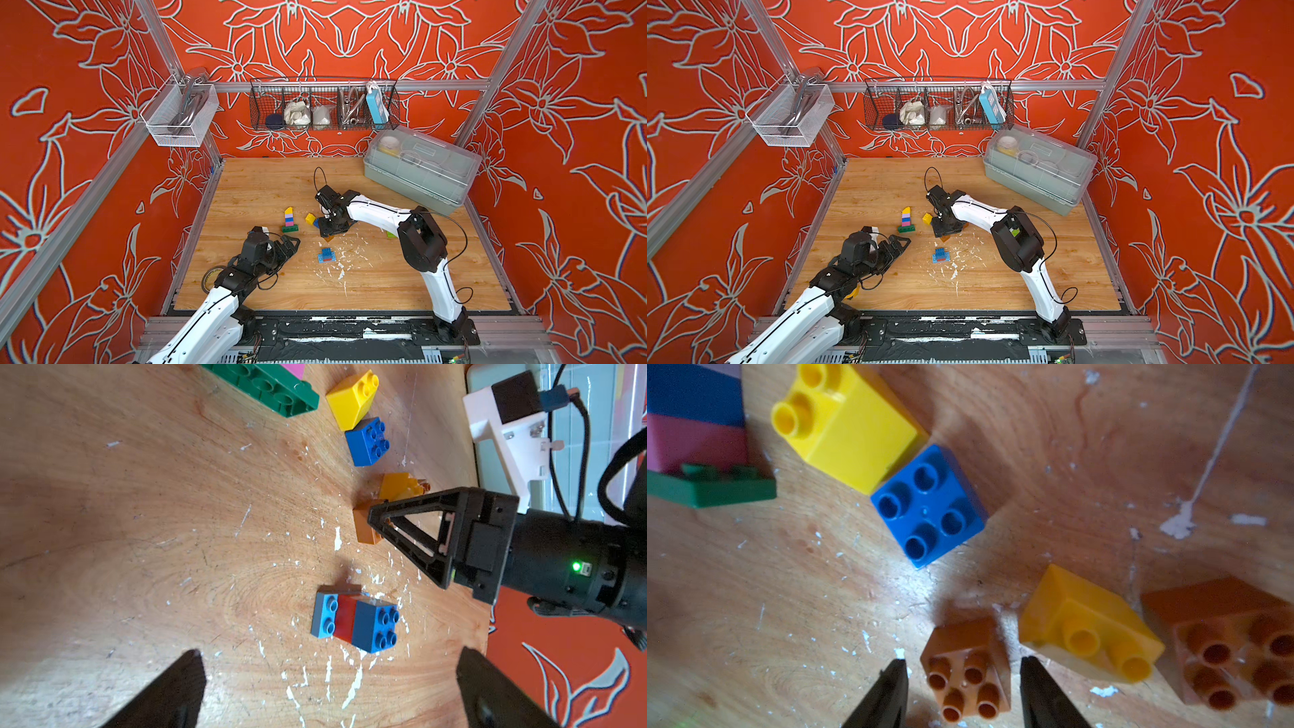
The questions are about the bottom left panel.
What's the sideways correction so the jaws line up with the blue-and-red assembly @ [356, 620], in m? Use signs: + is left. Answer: -0.021
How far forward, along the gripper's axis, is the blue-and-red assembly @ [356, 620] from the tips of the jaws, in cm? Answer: 8.4
